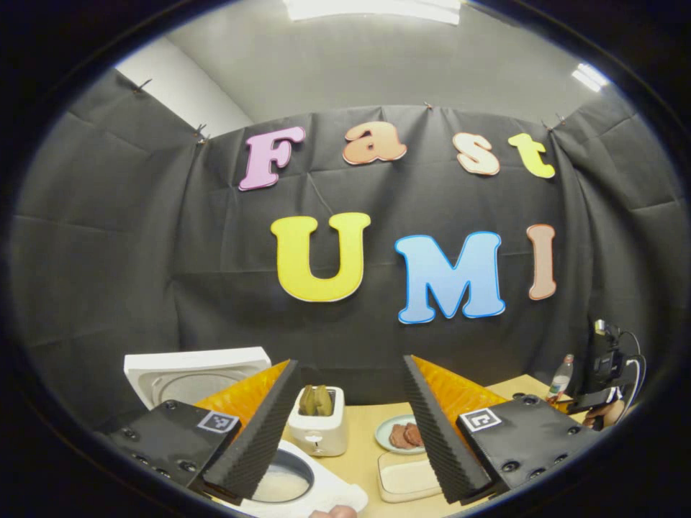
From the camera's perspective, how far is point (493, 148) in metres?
0.680

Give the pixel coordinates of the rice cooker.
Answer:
(289, 485)

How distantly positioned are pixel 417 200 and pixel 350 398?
0.828 metres

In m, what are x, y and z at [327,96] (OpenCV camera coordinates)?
(-0.208, -2.033, 1.931)

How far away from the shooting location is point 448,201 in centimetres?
70.2

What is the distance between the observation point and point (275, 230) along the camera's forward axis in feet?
2.560

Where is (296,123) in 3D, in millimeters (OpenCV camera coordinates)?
(-229, -723, 887)

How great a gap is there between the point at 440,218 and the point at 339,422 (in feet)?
2.418

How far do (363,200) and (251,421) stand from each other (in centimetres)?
76.8

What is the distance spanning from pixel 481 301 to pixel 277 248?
711mm

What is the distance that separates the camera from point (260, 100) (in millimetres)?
1918

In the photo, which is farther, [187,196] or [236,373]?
[187,196]

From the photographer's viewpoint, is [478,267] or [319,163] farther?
[319,163]

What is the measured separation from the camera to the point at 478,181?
683 mm

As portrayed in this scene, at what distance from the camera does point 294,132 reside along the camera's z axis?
87.0 centimetres

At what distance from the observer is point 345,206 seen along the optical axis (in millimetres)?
775

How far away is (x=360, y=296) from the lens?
0.712m

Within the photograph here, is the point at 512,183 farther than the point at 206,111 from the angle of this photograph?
No
